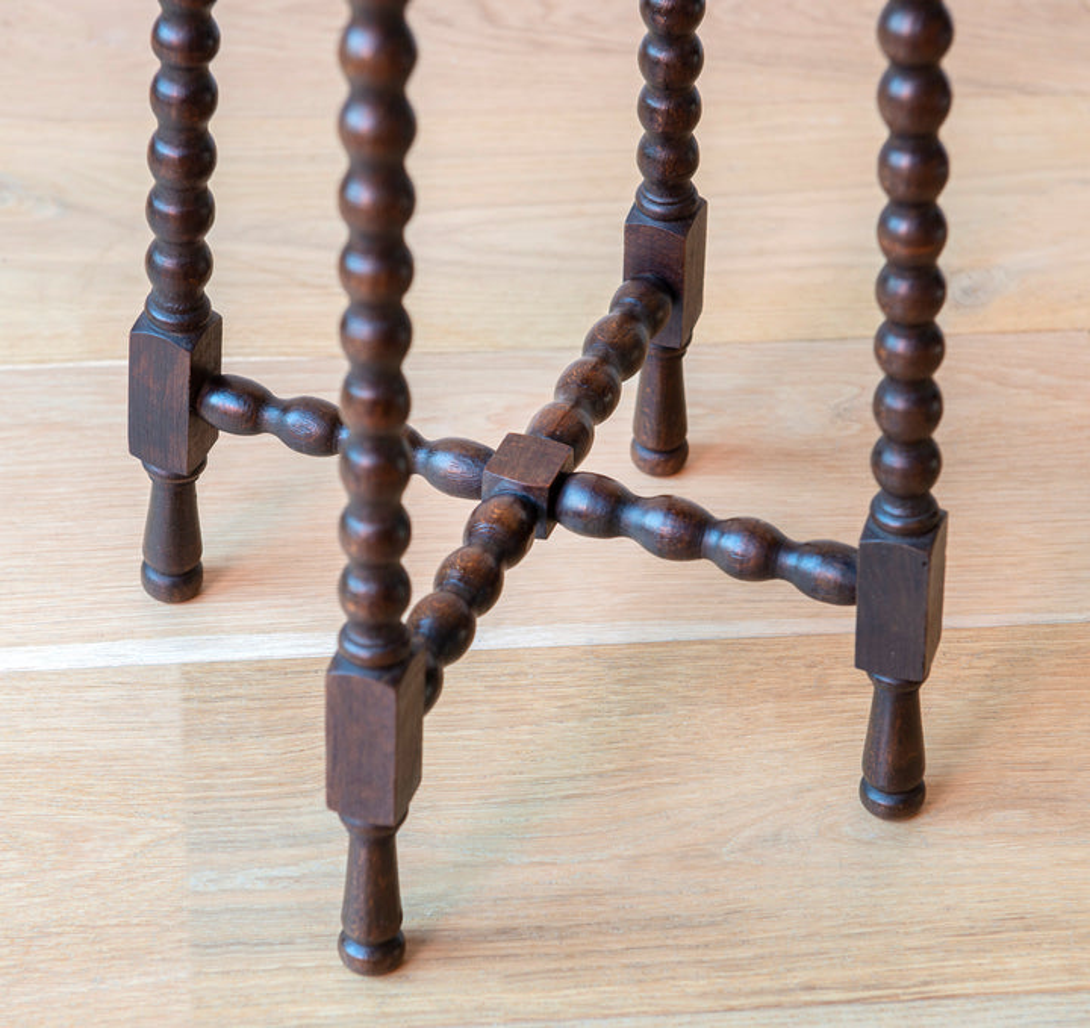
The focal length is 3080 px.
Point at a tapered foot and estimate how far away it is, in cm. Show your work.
Position in the image: (371, 903)
Opposite edges: (370, 827), (373, 974)
Apparent span = √((373 - 370)² + (974 - 827)²) = 147 px
True span ≈ 6.1 cm
Distance from the camera = focal length · true span / apparent span = 3080 · 6.1 / 147 = 127.8 cm
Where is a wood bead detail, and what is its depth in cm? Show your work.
Position in the image: (707, 536)
Opposite edges: (559, 494), (853, 579)
Apparent span = √((853 - 559)² + (579 - 494)²) = 306 px
True span ≈ 13.7 cm
Distance from the camera = focal length · true span / apparent span = 3080 · 13.7 / 306 = 137.9 cm
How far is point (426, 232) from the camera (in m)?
1.851
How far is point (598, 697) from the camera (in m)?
1.444
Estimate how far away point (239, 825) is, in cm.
136.4
